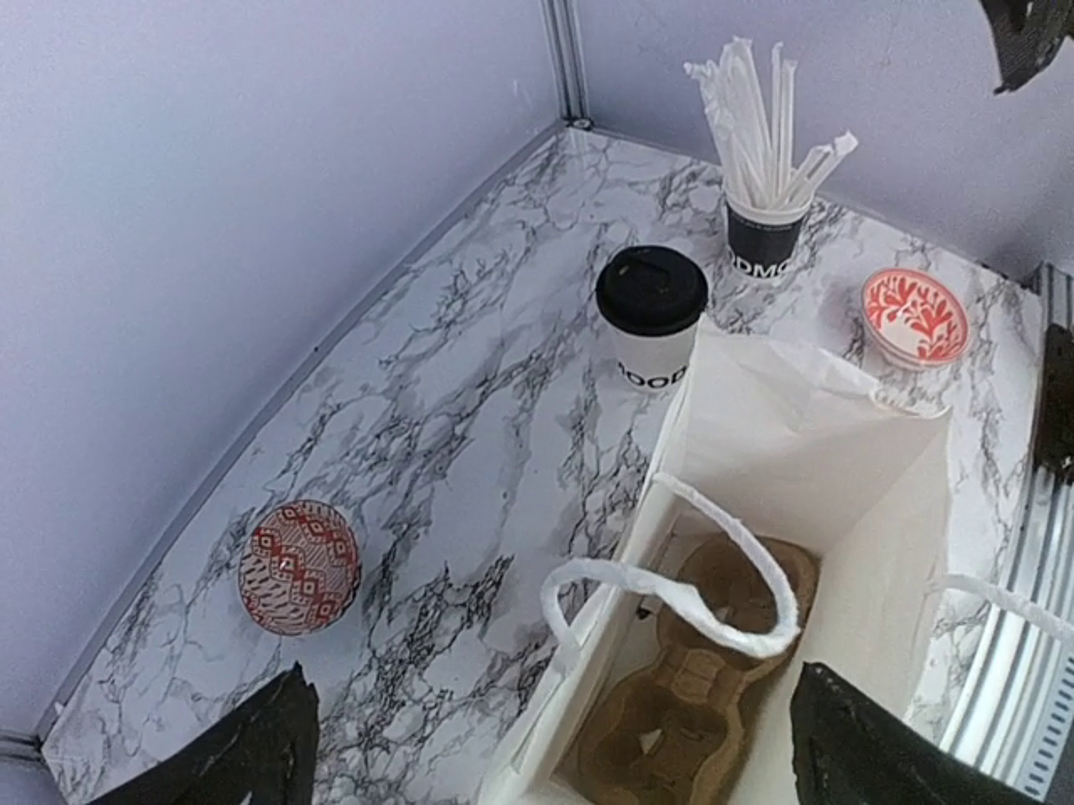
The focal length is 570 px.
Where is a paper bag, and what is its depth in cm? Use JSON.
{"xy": [781, 431], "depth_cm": 24.3}
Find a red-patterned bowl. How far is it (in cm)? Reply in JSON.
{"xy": [915, 319], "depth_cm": 48.4}
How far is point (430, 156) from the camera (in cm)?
64.7
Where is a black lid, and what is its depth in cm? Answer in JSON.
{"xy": [650, 289], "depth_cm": 42.0}
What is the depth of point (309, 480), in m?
0.526
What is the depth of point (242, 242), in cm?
49.3
